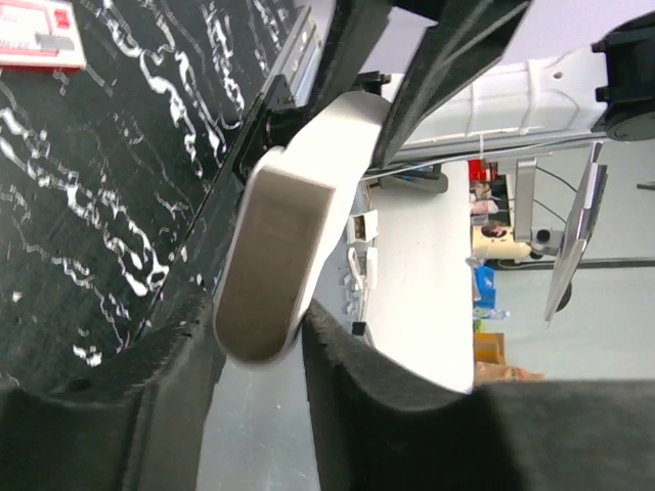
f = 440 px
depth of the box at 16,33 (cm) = 23.7
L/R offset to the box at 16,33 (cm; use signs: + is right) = -13.1
